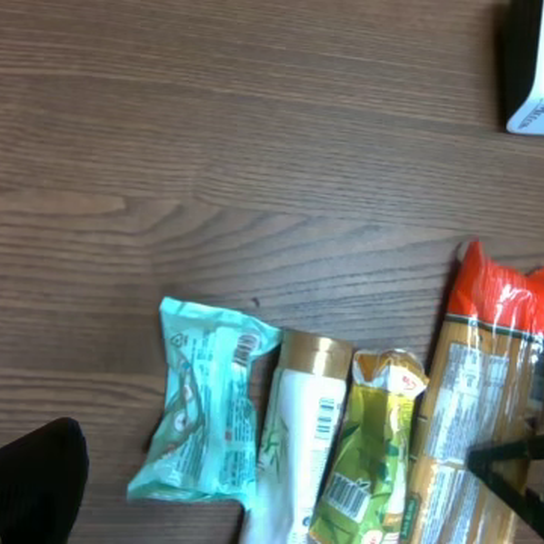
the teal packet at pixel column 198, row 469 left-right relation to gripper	Left
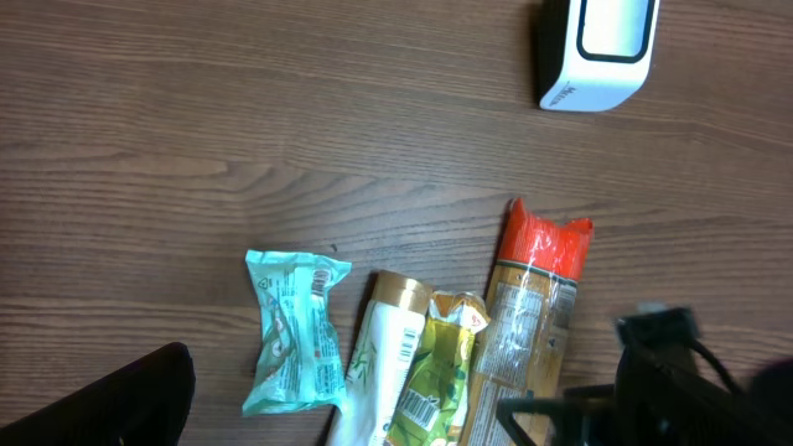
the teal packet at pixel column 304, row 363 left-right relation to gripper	Left
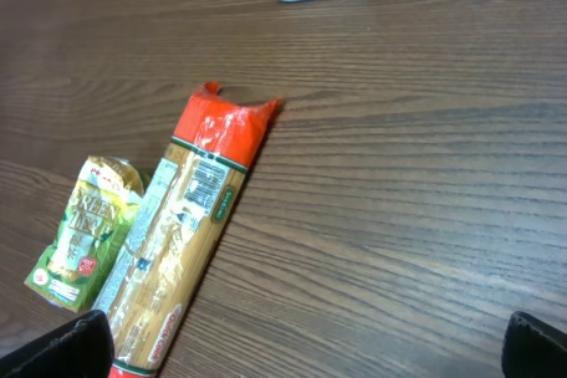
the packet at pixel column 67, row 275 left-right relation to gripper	Left
